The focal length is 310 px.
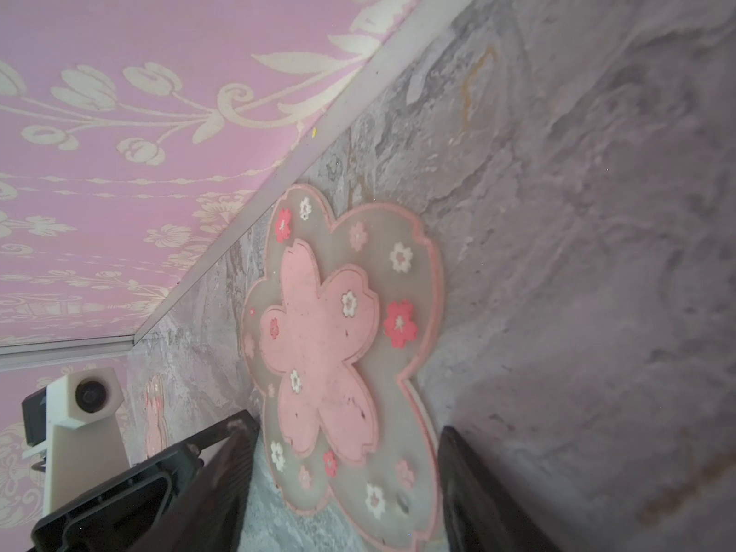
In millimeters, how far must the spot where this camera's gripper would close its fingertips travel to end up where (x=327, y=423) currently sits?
51

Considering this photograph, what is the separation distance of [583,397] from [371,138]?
104 mm

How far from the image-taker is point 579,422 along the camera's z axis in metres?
0.08

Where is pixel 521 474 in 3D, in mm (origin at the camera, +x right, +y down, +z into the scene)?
(40, 49, 86)

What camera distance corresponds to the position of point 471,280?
0.10 metres

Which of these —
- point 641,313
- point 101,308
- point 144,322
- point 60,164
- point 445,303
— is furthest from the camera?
point 144,322

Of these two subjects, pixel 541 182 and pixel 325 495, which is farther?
pixel 325 495

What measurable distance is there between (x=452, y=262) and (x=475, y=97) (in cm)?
4.7

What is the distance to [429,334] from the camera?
0.347 ft

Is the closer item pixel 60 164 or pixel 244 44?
pixel 244 44

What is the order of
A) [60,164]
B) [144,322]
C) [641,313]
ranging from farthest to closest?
[144,322] → [60,164] → [641,313]

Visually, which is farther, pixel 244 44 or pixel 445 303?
pixel 244 44

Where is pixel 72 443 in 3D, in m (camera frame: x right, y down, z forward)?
(-0.180, 0.095, 0.176)

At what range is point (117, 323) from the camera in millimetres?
557

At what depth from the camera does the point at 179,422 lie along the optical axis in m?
0.33

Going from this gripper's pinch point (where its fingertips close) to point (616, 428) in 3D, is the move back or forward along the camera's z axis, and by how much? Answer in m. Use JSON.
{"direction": "back", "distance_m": 0.022}

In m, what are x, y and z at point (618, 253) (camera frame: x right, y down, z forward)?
(0.054, -0.005, 0.073)

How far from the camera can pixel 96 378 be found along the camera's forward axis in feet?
0.65

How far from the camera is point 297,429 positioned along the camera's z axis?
0.525 feet

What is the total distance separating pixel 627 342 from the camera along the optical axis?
7.2cm

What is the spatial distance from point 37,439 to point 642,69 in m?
0.31

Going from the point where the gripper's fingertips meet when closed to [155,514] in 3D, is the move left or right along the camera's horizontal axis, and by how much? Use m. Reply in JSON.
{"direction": "left", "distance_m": 0.108}

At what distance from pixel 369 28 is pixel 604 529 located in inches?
6.85

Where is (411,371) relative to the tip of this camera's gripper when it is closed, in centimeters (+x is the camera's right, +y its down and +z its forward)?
(2.4, -1.7, 1.6)

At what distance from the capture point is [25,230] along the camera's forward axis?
21.2cm

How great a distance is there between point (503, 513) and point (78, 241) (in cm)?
33.6

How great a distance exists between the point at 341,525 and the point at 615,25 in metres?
0.18
